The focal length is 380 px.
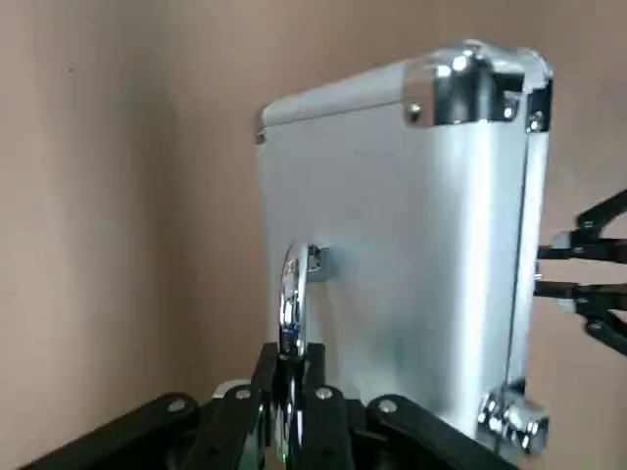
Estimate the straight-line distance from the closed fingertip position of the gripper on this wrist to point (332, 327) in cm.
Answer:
4.2

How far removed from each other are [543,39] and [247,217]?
33.3 centimetres

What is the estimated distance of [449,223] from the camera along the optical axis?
0.414 ft

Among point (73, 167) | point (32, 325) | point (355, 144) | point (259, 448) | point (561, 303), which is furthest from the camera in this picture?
point (32, 325)

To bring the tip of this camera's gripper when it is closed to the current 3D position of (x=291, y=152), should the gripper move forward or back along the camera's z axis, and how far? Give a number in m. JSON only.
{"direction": "forward", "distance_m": 0.059}

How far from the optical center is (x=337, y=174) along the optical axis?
0.173 m

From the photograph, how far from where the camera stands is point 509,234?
0.133 m

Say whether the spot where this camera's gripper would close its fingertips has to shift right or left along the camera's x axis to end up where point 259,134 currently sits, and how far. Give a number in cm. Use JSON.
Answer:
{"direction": "left", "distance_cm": 3.3}

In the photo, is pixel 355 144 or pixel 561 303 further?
pixel 561 303

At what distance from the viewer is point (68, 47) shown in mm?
341

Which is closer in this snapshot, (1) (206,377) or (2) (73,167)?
(2) (73,167)

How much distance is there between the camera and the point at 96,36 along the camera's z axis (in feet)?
1.117

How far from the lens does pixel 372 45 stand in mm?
354

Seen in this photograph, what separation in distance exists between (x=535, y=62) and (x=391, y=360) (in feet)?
0.404

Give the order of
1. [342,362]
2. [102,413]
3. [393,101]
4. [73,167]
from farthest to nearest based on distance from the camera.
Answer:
[102,413] → [73,167] → [342,362] → [393,101]

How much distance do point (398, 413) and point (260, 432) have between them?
4.0 centimetres

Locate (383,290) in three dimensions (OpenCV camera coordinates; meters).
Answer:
(0.028, 0.021, 0.157)

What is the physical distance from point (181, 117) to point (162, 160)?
4.5 cm

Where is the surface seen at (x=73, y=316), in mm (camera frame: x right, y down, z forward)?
(-252, 80, 394)

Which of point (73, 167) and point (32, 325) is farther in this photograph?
point (32, 325)

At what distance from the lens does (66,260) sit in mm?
381

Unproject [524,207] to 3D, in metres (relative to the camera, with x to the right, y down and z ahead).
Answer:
(0.075, -0.012, 0.135)

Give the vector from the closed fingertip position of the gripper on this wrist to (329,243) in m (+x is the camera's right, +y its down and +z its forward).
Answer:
(0.015, -0.049, 0.032)

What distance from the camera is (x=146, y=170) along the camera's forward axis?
36.7 centimetres

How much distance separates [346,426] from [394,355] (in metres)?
0.074

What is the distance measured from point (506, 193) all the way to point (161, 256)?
1.117 ft

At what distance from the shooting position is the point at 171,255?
15.16 inches
